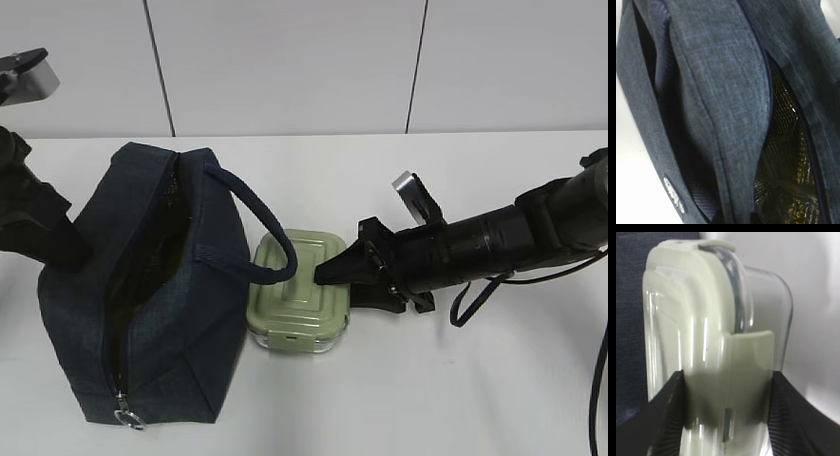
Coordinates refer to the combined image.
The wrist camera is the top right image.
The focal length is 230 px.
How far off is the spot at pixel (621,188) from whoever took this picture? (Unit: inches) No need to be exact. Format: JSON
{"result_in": 11}
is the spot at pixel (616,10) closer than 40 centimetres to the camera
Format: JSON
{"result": true}
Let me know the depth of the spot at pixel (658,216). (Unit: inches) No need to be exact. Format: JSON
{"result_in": 12}
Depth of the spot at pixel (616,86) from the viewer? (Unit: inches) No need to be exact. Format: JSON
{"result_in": 11}
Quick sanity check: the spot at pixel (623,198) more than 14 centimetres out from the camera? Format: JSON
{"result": true}
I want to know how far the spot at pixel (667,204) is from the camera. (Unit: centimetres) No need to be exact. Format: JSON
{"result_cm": 30}
